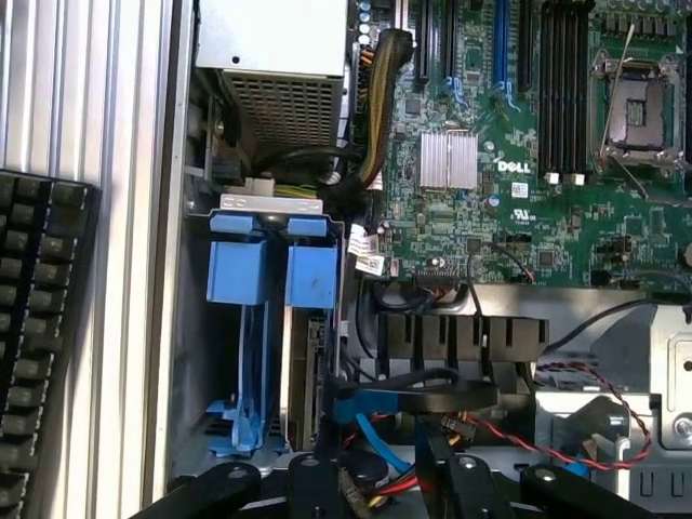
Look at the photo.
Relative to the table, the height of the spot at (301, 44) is 16.1 cm.
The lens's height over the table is 33.7 cm.
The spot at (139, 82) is 0.0 cm above the table.
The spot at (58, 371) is 2.0 cm above the table.
